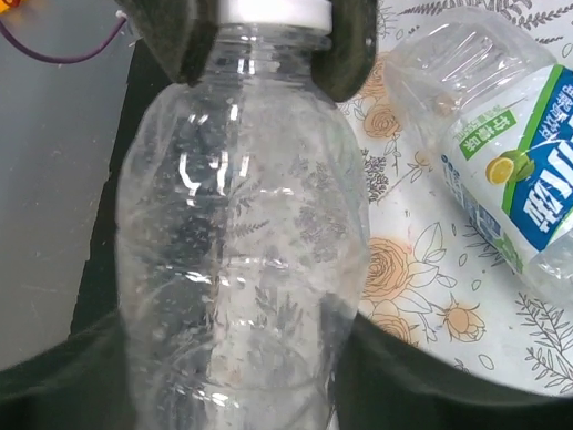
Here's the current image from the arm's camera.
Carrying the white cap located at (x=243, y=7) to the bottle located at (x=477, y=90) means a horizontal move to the right in the frame.
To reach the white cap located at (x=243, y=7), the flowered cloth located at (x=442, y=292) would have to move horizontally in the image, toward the left.
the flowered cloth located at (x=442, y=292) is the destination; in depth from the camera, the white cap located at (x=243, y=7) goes farther
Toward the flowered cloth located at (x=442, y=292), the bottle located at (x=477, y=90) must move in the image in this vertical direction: down.
